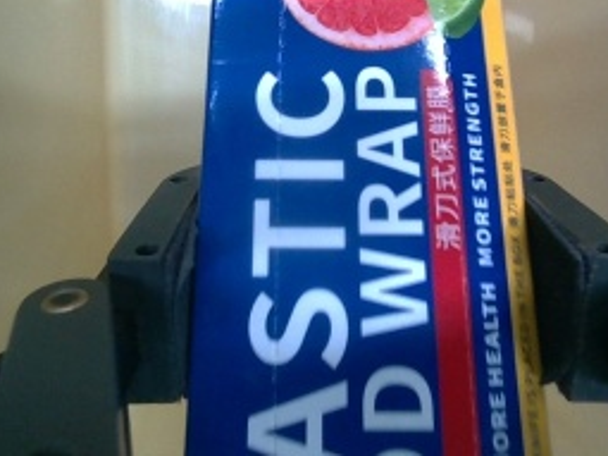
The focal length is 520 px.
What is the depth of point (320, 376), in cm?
7.5
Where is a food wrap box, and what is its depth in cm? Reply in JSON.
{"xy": [365, 349], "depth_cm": 7.5}
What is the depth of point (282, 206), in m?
0.08
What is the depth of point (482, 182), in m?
0.08
